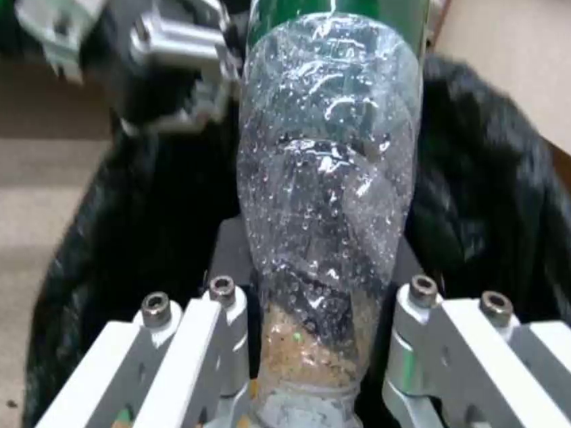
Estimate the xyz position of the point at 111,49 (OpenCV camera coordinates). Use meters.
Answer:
(-0.081, -0.057, 0.150)

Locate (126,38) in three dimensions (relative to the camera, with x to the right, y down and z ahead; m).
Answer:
(-0.074, -0.061, 0.149)

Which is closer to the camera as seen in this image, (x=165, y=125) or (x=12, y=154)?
(x=165, y=125)

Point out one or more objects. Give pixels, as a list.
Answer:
- clear green-labelled bottle (327, 180)

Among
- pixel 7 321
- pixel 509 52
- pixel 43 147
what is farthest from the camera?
pixel 43 147

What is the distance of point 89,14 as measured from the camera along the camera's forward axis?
5.72 inches

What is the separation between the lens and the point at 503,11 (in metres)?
0.544

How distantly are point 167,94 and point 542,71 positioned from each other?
55.6 centimetres

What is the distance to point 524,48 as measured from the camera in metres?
0.517

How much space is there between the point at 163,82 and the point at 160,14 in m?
0.025

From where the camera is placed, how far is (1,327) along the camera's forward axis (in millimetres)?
415

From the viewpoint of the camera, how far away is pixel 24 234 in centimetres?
52.2

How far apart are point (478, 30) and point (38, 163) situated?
0.857 meters

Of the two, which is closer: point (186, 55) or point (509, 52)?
point (186, 55)

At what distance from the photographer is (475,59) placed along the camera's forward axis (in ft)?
1.950

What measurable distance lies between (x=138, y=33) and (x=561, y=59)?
0.563m

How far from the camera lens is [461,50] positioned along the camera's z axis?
2.032 feet

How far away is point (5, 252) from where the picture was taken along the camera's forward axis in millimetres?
493
